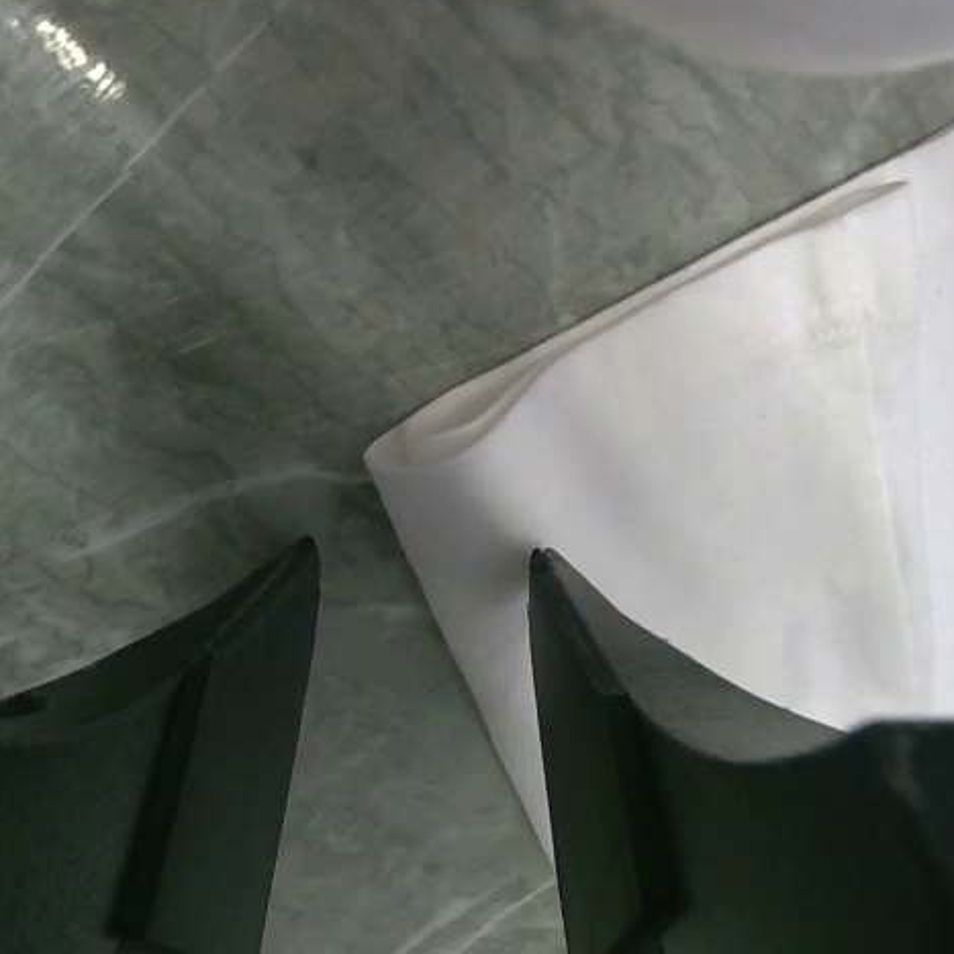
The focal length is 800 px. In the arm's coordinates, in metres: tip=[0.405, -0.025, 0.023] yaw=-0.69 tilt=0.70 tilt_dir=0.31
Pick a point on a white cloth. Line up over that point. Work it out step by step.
White cloth: at (820, 454)
Going straight down, the gripper lands at: (406, 548)
Error right in the image ~ 0.107 m
Error up in the image ~ 0.008 m
Image right, in the arm's axes = (cos(yaw), sin(yaw)) = (cos(-0.69), sin(-0.69)) = (0.771, -0.637)
Image up, in the arm's axes = (-sin(yaw), cos(yaw)) = (0.637, 0.771)
Move = error right * image right + error up * image up = 0.107 * (0.771, -0.637) + 0.008 * (0.637, 0.771) = (0.088, -0.062) m
Goal = tip + move = (0.405, -0.025) + (0.088, -0.062) = (0.493, -0.087) m
Distance to move = sqrt(0.088**2 + (-0.062)**2) = 0.108 m
Lined up before the move (within 0.02 m)? 0.108 >= 0.02, so no
